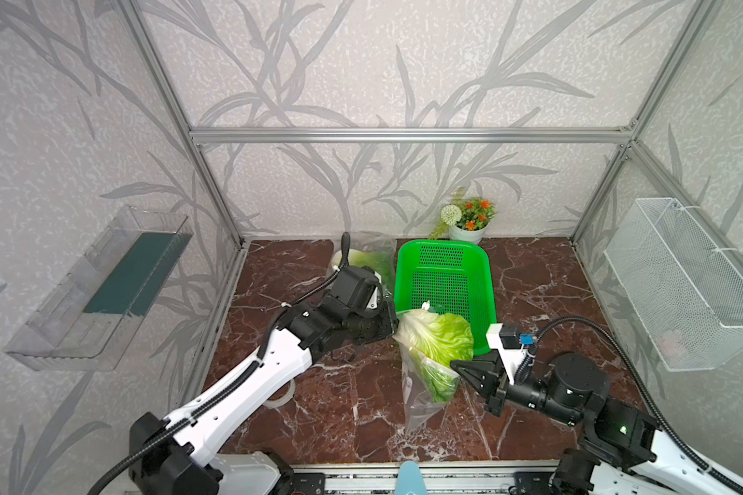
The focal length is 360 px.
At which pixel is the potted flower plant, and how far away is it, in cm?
(467, 221), 110.1 cm
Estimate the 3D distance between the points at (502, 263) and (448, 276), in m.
0.19
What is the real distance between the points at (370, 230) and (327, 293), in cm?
69.7
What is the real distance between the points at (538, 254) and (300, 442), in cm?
91.6
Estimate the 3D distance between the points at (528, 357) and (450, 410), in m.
0.40
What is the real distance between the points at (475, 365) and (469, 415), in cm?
33.7
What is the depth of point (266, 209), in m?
1.18
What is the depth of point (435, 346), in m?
0.63
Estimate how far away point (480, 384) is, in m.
0.60
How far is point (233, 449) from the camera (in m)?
0.81
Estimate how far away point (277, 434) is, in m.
0.83
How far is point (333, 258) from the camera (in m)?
1.11
